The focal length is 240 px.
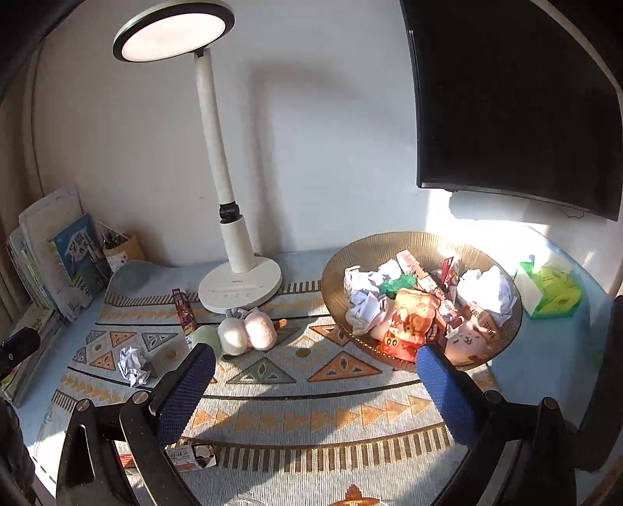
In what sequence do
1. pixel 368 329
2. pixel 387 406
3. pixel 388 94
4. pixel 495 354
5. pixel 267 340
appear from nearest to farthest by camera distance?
pixel 495 354 → pixel 387 406 → pixel 368 329 → pixel 267 340 → pixel 388 94

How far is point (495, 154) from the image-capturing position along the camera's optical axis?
27.2 centimetres

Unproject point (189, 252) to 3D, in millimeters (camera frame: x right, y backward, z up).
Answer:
(-284, -493, 52)

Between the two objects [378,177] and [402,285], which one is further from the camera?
[378,177]

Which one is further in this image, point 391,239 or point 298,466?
point 391,239

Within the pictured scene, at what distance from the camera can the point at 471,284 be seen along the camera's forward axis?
271 mm

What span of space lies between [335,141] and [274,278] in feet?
0.87

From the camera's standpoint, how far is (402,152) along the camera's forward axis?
38.2 cm

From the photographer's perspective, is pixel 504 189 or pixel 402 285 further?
pixel 504 189

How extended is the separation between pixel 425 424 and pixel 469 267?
0.824 feet

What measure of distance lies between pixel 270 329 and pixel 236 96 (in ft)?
1.29

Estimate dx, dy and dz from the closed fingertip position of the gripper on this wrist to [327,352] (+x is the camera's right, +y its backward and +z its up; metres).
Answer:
(0.015, -0.159, -0.058)

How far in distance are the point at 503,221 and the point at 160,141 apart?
792 millimetres

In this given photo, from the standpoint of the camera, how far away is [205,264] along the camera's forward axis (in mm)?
502

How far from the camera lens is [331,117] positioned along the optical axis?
0.35m

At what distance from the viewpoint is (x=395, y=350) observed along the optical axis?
9.04 inches

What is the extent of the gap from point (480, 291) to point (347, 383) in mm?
193

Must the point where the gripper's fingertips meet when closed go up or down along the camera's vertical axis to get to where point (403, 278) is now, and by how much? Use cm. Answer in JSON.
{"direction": "up", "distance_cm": 3.4}

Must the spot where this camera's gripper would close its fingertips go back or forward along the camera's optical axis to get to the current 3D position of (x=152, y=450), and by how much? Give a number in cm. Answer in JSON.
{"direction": "back", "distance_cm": 8.9}

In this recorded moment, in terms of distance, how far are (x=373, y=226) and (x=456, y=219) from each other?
19.6 centimetres

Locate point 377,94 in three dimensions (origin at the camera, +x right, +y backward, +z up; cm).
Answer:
(11.0, -32.1, 31.7)

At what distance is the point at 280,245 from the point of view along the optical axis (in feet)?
1.61

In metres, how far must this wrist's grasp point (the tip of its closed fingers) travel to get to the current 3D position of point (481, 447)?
0.10

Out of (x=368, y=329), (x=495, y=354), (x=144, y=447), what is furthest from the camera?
(x=368, y=329)

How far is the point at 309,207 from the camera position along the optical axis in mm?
446

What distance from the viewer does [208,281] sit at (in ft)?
1.36

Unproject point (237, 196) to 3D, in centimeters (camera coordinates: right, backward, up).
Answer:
(-14.7, -42.8, 15.3)
